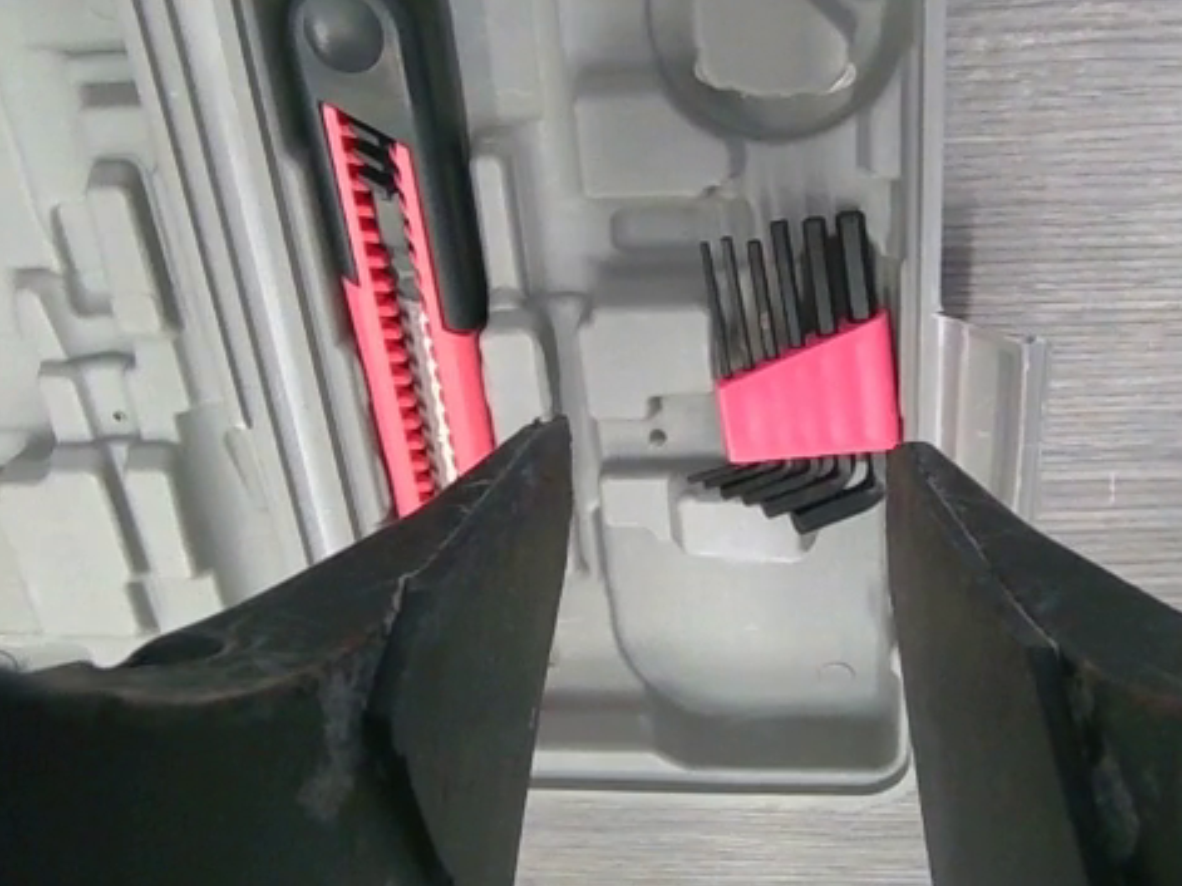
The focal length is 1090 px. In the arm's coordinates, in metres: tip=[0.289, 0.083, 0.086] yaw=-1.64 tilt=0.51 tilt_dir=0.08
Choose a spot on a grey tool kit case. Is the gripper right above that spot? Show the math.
Grey tool kit case: pixel (18, 365)
Where the gripper would land: (757, 300)
Error right in the picture ≈ -0.159 m
Error up in the picture ≈ -0.022 m
Picture right, in the arm's axes = (cos(yaw), sin(yaw)) = (cos(-1.64), sin(-1.64)) = (-0.069, -0.998)
Picture up, in the arm's axes = (-sin(yaw), cos(yaw)) = (0.998, -0.069)
Move = error right × picture right + error up × picture up = -0.159 × (-0.069, -0.998) + (-0.022) × (0.998, -0.069) = (-0.011, 0.160) m
Target = tip + move = (0.289, 0.083) + (-0.011, 0.160) = (0.278, 0.243) m
Length of the move = √((-0.011)² + 0.160²) = 0.160 m
Lined up (within 0.02 m)? 0.160 ≥ 0.02, so no
